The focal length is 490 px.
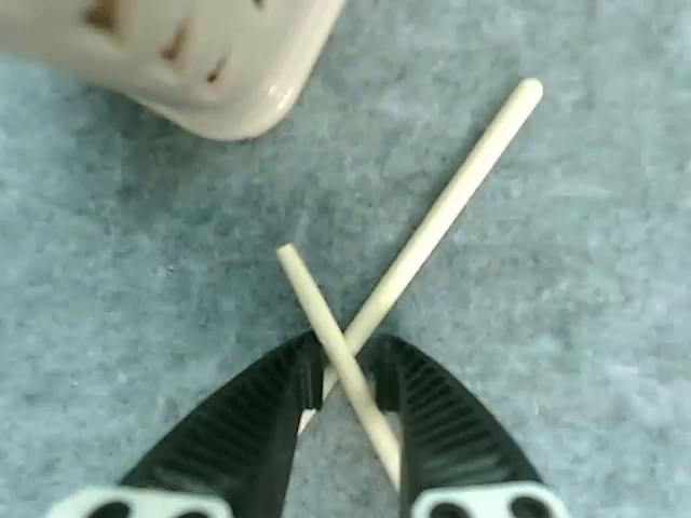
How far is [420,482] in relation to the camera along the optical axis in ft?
0.27

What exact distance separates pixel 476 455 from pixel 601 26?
0.11m

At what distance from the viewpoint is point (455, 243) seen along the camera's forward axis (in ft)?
0.46

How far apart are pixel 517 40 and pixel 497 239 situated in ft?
0.18

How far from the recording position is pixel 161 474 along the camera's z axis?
84 millimetres

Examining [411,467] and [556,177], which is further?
[556,177]

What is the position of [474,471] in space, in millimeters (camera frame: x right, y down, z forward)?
(20, 36, 84)

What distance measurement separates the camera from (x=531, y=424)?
0.14m

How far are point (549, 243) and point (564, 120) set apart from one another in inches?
1.32

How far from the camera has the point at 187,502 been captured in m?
0.08

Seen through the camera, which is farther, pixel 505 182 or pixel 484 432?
pixel 505 182

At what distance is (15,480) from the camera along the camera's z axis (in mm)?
179

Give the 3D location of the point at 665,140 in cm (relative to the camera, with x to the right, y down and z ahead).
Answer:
(8.0, -3.1, 12.9)

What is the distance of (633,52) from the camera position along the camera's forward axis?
0.13m

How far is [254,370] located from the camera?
4.40 inches
